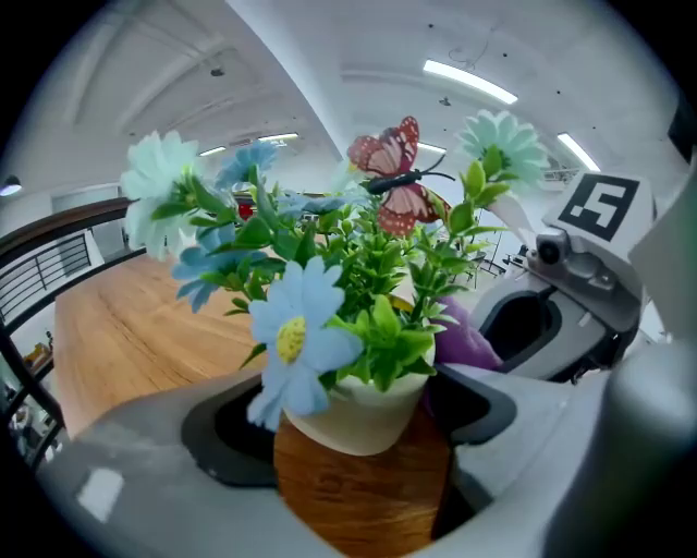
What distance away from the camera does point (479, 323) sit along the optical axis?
117 mm

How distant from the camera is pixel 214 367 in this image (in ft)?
0.40

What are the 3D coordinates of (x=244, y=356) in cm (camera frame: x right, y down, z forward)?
(-11.2, 7.8, 14.4)

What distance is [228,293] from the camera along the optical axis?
0.24 metres

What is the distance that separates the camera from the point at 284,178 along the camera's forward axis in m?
4.21

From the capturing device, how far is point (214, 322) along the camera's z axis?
0.584ft

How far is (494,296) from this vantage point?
0.12 m

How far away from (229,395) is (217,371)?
0.11m

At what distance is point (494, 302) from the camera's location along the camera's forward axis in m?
0.12

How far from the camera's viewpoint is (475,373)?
7.1 cm

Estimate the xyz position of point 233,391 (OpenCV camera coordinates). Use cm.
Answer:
(-5.1, 4.7, 5.4)

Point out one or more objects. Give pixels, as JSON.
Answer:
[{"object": "cream pot", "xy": [359, 416]}]
